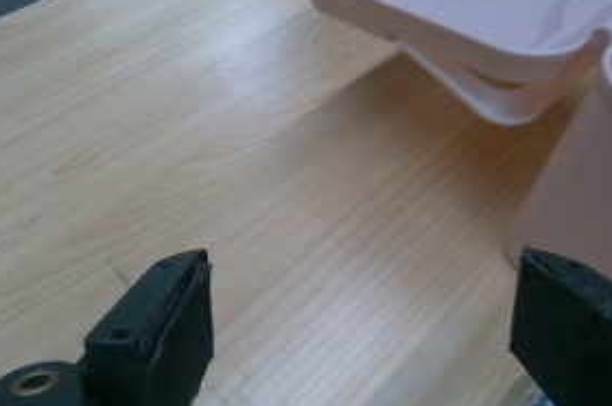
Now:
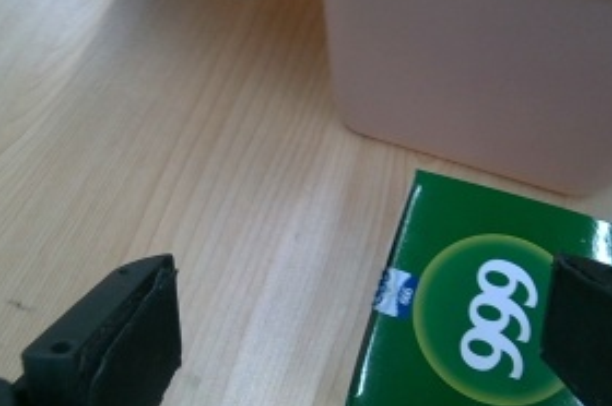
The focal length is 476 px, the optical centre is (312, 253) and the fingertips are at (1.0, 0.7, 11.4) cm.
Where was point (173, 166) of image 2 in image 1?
[346, 227]
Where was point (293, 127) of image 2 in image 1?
[460, 240]
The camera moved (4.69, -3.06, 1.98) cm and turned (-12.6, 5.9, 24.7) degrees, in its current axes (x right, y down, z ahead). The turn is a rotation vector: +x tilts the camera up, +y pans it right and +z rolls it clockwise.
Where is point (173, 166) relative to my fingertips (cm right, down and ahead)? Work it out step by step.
Match in image 1: (346, 227)
Lens distortion: small
Corrected for the turn = (346, 227) rotated by (12.6, -5.9, -24.7) degrees = (261, 120)
Shift in x = 261 - 173 = 88 px
Pixels from centre = 261 - 312 = -51 px
Depth = (focal length * move right - pixels from centre * move ahead) / shift = (476 * 4.69 - (-51) * 1.98) / 88 = (2232.44 - (-100.98)) / 88 = 2333.42 / 88 = 26.5 cm
Right of the camera = (x - centre x) * depth / focal length = (173 - 312) * 26.5 / 476 = -7.7 cm
Down from the camera = (y - centre y) * depth / focal length = (166 - 253) * 26.5 / 476 = -4.8 cm
From the fingertips = (right, down, depth) - fingertips = (-7.7, -4.8, 26.5) - (1.0, 0.7, 11.4) = (-8.7, -5.5, 15.1) cm
Would the fingertips close on that exact spot? no
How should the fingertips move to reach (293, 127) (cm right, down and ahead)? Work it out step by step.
Match in image 1: (460, 240)
Lens distortion: small
Corrected for the turn = (460, 240) rotated by (12.6, -5.9, -24.7) degrees = (373, 85)
Shift in x = 373 - 293 = 80 px
Pixels from centre = 373 - 312 = 61 px
Depth = (focal length * move right - pixels from centre * move ahead) / shift = (476 * 4.69 - 61 * 1.98) / 80 = (2232.44 - 120.78) / 80 = 2111.66 / 80 = 26.4 cm
Right of the camera = (x - centre x) * depth / focal length = (293 - 312) * 26.4 / 476 = -1.1 cm
Down from the camera = (y - centre y) * depth / focal length = (127 - 253) * 26.4 / 476 = -7.0 cm
From the fingertips = (right, down, depth) - fingertips = (-1.1, -7.0, 26.4) - (1.0, 0.7, 11.4) = (-2.1, -7.7, 15.0) cm
Would the fingertips close on that exact spot? no
